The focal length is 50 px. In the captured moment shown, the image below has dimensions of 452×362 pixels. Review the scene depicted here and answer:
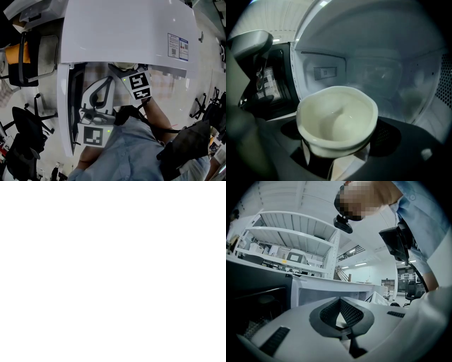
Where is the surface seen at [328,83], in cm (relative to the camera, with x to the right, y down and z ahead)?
(-4.9, -3.0, 26.5)

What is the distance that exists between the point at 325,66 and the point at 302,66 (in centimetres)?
10.3

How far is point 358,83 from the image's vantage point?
0.291m

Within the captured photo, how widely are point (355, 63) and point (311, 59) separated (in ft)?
0.700

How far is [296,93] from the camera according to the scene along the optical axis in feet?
0.500

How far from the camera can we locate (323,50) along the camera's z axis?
6.21 inches

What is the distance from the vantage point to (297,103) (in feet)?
0.533

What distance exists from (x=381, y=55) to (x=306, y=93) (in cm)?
32.4

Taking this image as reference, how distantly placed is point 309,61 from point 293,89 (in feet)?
0.345

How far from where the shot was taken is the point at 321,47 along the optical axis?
0.456ft

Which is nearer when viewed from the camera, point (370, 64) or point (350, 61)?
point (370, 64)

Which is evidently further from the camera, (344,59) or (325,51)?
(344,59)

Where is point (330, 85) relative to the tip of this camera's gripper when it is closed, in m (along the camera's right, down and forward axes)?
(-0.035, -0.075, 0.168)

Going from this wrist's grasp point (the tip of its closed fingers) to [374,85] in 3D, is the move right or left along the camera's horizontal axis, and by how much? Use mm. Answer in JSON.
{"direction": "right", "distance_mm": 184}

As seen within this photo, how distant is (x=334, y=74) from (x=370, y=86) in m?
0.199

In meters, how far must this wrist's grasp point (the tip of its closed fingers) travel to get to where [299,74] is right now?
0.150

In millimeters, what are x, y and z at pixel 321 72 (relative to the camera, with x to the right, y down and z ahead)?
(-72, -73, 218)

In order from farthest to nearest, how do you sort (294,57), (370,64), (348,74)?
(348,74) → (370,64) → (294,57)

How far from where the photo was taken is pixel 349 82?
1.076ft

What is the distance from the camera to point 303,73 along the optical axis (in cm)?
14.5

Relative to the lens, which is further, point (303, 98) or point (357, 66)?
point (357, 66)

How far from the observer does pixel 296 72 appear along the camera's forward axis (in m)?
0.129

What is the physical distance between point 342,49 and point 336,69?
0.356ft

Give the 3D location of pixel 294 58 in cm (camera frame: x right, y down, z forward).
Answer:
(-12.3, -8.7, 10.9)

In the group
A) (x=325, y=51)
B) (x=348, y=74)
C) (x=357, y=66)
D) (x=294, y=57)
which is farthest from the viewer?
(x=348, y=74)

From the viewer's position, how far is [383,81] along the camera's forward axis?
19.4cm
